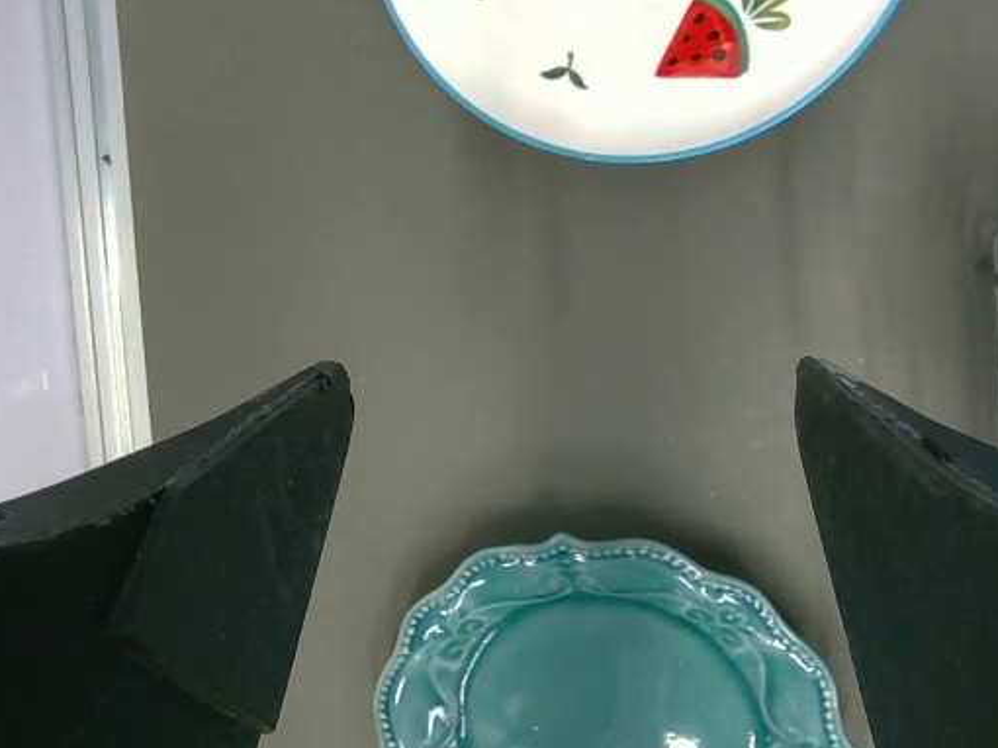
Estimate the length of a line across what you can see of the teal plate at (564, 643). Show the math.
True span ≈ 16.8 cm
Opposite edges: (400, 642), (801, 642)
Span in the image = 801 − 400 = 401 px
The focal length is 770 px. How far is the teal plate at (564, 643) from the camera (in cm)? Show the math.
Depth = focal length × true span / span in the image = 770 × 16.8 / 401 = 32.3 cm
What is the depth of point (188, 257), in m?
0.35
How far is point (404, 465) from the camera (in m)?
0.34
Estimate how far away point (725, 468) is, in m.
0.32
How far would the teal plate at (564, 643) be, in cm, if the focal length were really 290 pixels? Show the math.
Depth = focal length × true span / span in the image = 290 × 16.8 / 401 = 12.1 cm
